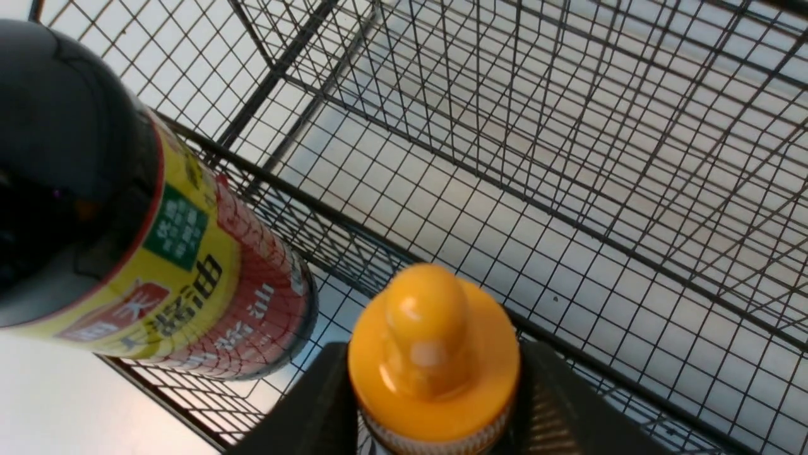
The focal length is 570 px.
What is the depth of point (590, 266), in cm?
30.9
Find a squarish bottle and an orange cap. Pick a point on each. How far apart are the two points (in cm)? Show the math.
Squarish bottle: at (149, 275), depth ≈ 13.2 cm
Orange cap: at (433, 348), depth ≈ 8.4 cm
Gap in the image plane ≈ 6.4 cm
Depth gap = 13.2 - 8.4 = 4.8 cm
Total distance = √(gap in the image plane² + depth gap²) = √(6.4² + 4.8²) = 8.0 cm
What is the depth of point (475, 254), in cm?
32.3
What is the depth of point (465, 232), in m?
0.328
